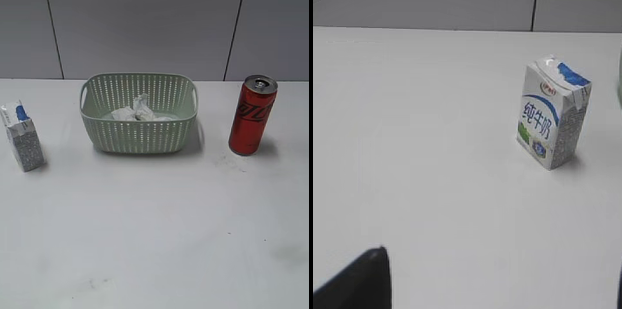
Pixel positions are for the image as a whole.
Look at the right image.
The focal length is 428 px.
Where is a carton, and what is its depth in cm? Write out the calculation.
Location: (554, 115)
Endpoints: (541, 163), (562, 61)
Span in pixels = √((562 - 541)² + (163 - 61)²) = 104 px
Real span ≈ 11.5 cm
Distance from the camera = focal length · real span / span in pixels = 428 · 11.5 / 104 = 47.3 cm
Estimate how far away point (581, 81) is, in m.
0.42
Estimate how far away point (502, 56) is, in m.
0.66
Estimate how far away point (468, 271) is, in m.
0.39
